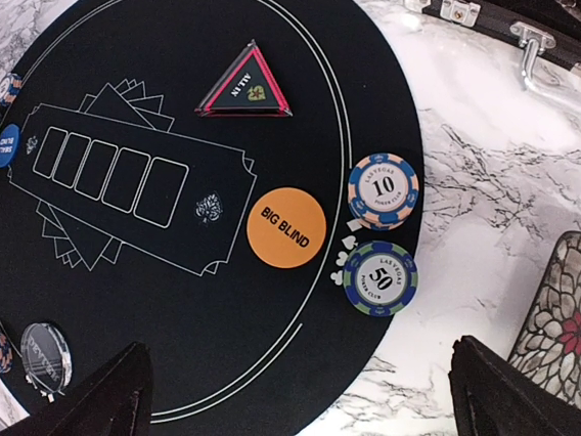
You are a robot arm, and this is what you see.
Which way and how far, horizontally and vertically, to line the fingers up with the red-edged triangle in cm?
3.6 centimeters to the left; 4.4 centimeters up
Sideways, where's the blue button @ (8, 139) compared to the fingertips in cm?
31.0 centimeters to the left
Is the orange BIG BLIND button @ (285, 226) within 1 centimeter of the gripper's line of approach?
no
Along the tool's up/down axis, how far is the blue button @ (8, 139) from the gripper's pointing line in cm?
0.9 centimeters up
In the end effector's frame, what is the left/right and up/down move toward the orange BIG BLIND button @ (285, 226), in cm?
0.9 centimeters to the left; 2.6 centimeters down
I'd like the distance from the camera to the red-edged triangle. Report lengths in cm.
~23.8 centimeters
